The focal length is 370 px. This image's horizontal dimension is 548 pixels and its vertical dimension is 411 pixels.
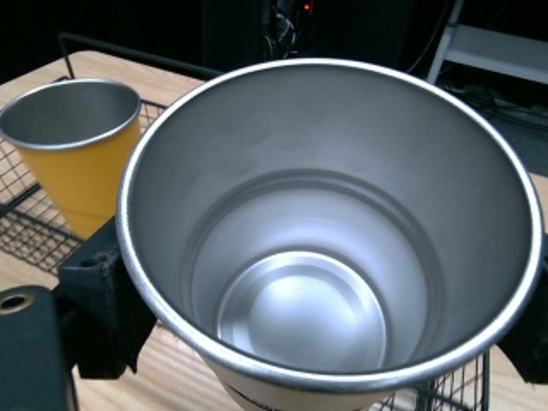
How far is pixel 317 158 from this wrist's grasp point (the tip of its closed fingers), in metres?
0.021

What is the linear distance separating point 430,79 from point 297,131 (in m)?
1.778

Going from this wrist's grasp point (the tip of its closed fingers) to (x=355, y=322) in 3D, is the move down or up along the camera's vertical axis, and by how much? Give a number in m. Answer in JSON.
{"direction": "down", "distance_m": 0.029}

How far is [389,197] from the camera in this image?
0.333ft

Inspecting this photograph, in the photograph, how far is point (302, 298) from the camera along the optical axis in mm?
119

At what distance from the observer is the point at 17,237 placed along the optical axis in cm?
30.7

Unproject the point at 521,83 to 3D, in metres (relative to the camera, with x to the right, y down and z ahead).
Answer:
(1.195, -0.592, 1.769)

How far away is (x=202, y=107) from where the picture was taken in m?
0.084

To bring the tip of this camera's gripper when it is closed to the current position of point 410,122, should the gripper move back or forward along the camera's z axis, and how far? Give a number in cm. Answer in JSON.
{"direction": "back", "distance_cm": 2.3}

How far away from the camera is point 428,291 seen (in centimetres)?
9.4

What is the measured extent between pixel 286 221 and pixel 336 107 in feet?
0.136

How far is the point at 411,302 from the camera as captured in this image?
9.9 cm

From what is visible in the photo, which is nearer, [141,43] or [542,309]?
[542,309]

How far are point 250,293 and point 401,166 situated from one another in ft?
0.201

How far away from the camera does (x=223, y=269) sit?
113 mm

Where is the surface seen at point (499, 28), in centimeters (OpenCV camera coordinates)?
(102.9, -81.0, 167.4)

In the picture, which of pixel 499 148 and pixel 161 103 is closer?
pixel 499 148

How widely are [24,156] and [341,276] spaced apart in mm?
205

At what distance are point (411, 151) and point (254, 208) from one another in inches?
1.84

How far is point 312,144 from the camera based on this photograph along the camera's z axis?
0.100 m

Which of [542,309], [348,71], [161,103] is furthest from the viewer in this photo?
[161,103]

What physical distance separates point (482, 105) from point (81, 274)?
2.089 metres

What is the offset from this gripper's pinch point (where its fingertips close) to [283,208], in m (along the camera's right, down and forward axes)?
(-0.007, -0.006, 0.004)

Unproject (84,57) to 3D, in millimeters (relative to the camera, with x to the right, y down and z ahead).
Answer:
(-283, -222, 556)

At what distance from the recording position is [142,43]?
1.183m

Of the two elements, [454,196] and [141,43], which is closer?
[454,196]

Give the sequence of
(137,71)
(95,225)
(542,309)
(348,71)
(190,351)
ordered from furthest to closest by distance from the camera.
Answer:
(137,71)
(95,225)
(190,351)
(348,71)
(542,309)
